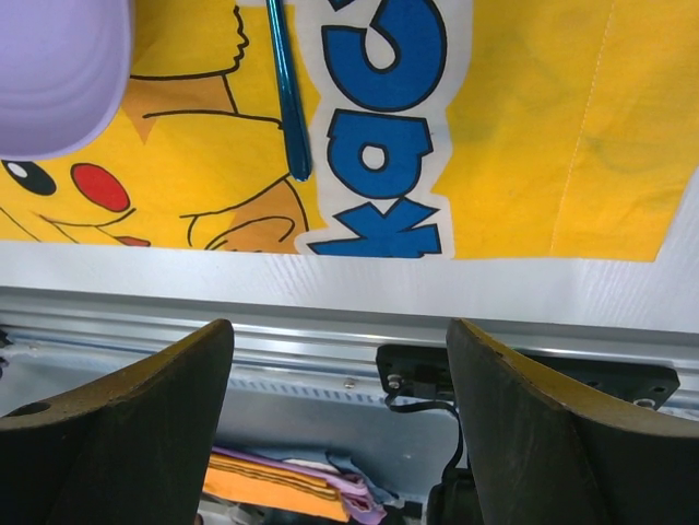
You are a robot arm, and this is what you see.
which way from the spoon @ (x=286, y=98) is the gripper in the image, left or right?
right
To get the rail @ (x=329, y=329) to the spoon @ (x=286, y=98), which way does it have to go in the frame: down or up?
up
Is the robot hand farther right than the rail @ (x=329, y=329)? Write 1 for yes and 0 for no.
1
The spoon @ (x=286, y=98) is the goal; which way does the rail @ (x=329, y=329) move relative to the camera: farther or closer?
closer
